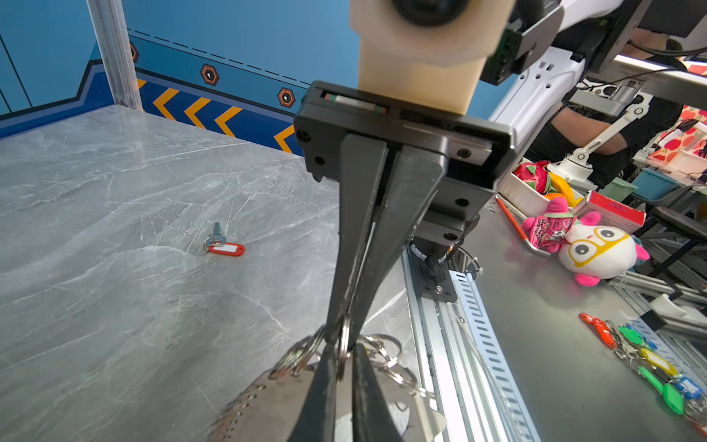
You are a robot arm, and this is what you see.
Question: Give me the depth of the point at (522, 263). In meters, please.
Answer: 0.537

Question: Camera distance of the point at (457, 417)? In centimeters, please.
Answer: 27.4

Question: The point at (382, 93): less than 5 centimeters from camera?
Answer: No

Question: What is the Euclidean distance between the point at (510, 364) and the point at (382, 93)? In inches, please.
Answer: 15.4

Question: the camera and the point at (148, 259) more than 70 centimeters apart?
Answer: No

